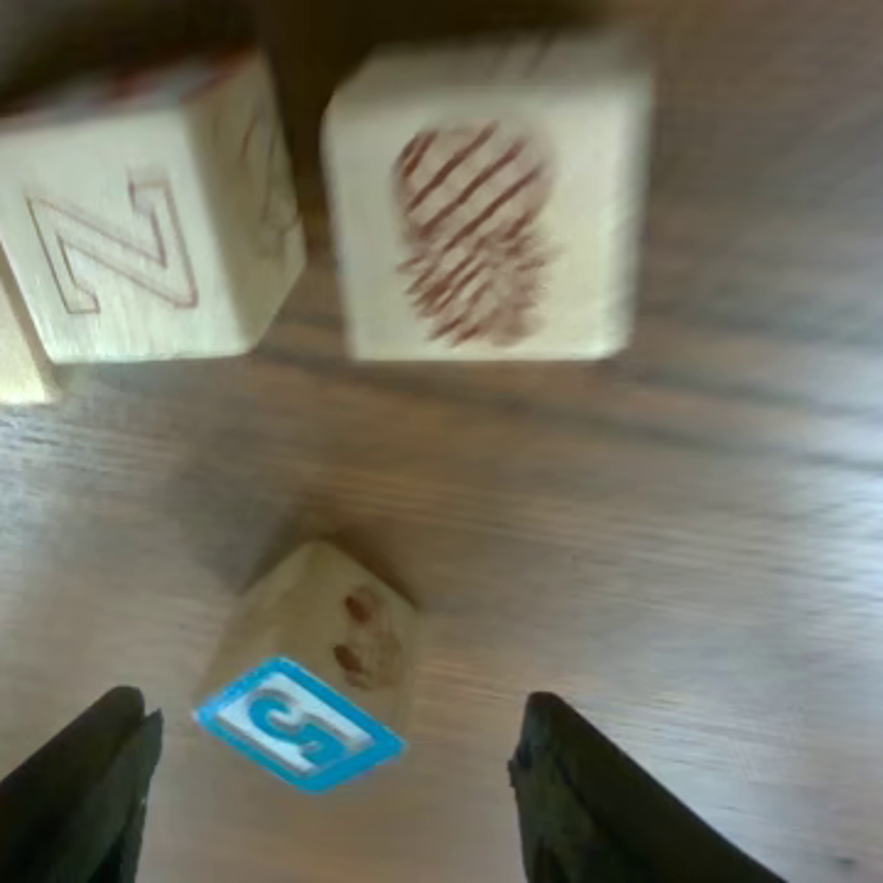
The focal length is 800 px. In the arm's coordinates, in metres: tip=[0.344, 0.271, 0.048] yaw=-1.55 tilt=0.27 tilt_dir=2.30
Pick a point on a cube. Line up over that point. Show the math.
Cube: at (136, 172)
Where the gripper would land: (396, 462)
Gap right in the picture ≈ -0.027 m
Gap up in the picture ≈ 0.058 m
Picture right, in the arm's axes = (cos(yaw), sin(yaw)) = (cos(-1.55), sin(-1.55)) = (0.021, -1.000)
Picture up, in the arm's axes = (-sin(yaw), cos(yaw)) = (1.000, 0.021)
Move = gap right × picture right + gap up × picture up = -0.027 × (0.021, -1.000) + 0.058 × (1.000, 0.021) = (0.057, 0.028) m
New position = tip + move = (0.344, 0.271) + (0.057, 0.028) = (0.401, 0.299) m
Length of the move = √(0.057² + 0.028²) = 0.064 m
Lined up before the move (within 0.02 m)? 0.064 ≥ 0.02, so no
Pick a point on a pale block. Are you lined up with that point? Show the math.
Pale block: at (305, 690)
Where the gripper would land: (396, 462)
Gap right in the picture ≈ -0.010 m
Gap up in the picture ≈ -0.028 m
Picture right, in the arm's axes = (cos(yaw), sin(yaw)) = (cos(-1.55), sin(-1.55)) = (0.021, -1.000)
Picture up, in the arm's axes = (-sin(yaw), cos(yaw)) = (1.000, 0.021)
Move = gap right × picture right + gap up × picture up = -0.010 × (0.021, -1.000) + (-0.028) × (1.000, 0.021) = (-0.028, 0.009) m
New position = tip + move = (0.344, 0.271) + (-0.028, 0.009) = (0.316, 0.280) m
Length of the move = √((-0.028)² + 0.009²) = 0.029 m
Lined up (within 0.02 m)? 0.029 ≥ 0.02, so no
